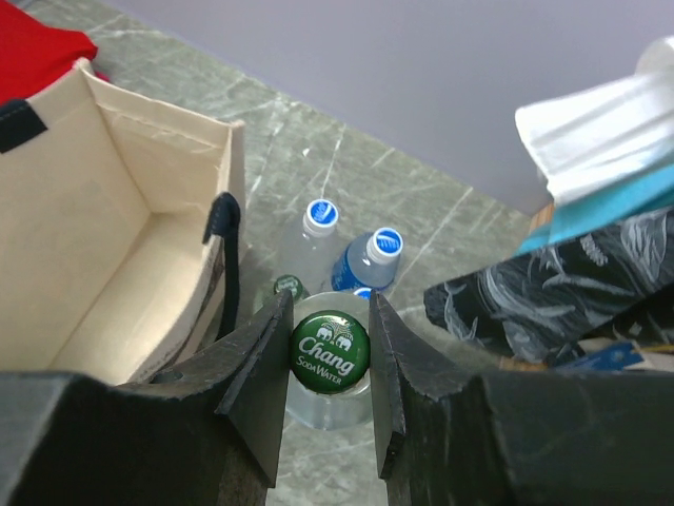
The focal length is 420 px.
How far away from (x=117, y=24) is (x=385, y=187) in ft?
1.72

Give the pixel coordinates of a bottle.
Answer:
[332,353]

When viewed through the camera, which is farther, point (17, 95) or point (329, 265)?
point (17, 95)

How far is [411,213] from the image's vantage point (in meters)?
0.66

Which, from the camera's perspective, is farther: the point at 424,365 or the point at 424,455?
the point at 424,365

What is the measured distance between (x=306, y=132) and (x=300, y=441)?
649 mm

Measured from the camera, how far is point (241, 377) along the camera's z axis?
3.04 inches

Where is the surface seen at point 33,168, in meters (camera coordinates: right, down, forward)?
(-0.265, -0.070, 0.347)

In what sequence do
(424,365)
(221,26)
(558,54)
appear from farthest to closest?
(221,26) > (558,54) > (424,365)

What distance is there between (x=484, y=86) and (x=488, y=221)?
220 mm

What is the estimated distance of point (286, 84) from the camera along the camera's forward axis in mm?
689

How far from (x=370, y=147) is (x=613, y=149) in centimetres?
43.1

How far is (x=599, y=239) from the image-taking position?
0.29m

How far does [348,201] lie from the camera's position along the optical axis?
0.64 m

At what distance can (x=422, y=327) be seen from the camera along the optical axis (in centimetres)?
58.7

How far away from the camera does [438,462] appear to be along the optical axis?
0.096 feet

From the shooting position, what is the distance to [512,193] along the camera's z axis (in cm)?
69.0

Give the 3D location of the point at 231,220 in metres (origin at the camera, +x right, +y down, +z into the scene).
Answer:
(-0.086, -0.022, 0.311)
